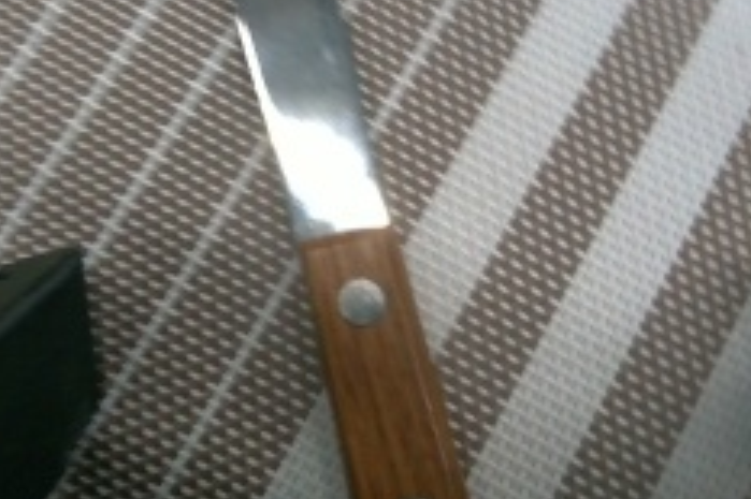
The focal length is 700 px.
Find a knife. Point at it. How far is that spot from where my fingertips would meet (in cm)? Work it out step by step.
Where the fingertips would meet: pixel (417, 285), depth ≈ 11.2 cm
Knife: pixel (404, 474), depth ≈ 8.2 cm
Ahead = object depth - fingertip depth = 8.2 - 11.2 = -3.0 cm
Right of the fingertips ≈ -0.4 cm
Down from the fingertips ≈ 2.0 cm
Distance = √(ahead² + right² + down²) = √((-3.0)² + (-0.4)² + 2.0²) = 3.6 cm
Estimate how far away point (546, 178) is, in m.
0.100
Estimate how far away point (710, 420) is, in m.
0.095
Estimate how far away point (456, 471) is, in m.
0.081
